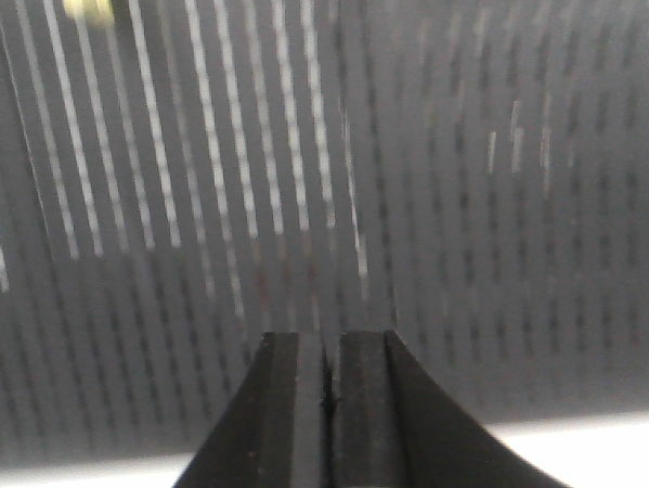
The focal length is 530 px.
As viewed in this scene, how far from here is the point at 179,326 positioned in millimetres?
347

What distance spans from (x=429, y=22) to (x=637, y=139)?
0.139 metres

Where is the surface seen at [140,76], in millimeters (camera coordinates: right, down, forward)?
(-107, -97, 313)

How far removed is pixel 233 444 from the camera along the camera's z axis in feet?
0.250

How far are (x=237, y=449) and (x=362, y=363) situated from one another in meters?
0.031

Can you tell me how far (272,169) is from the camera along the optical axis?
322 millimetres

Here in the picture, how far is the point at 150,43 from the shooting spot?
30.8 centimetres

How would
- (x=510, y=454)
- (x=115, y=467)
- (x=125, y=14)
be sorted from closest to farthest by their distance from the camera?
(x=510, y=454), (x=125, y=14), (x=115, y=467)

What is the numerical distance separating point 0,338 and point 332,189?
0.234 m

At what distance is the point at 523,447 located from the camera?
1.150 feet

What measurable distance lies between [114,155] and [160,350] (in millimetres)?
126

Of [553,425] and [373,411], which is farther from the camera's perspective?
[553,425]

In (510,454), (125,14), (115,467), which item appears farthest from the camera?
(115,467)

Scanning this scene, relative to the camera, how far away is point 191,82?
0.313 metres

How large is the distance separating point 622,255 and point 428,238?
0.385ft

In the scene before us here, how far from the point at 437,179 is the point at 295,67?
10.6 centimetres

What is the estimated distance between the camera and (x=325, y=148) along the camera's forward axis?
0.319 meters

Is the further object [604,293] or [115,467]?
[115,467]

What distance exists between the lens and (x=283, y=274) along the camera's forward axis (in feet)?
1.105

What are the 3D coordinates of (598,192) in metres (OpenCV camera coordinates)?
(0.163, -0.031, 0.320)

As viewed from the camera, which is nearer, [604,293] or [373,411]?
[373,411]

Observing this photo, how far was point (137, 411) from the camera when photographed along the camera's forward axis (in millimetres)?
360

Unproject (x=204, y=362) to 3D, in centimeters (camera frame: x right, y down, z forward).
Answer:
(-7.7, 7.7, 35.1)
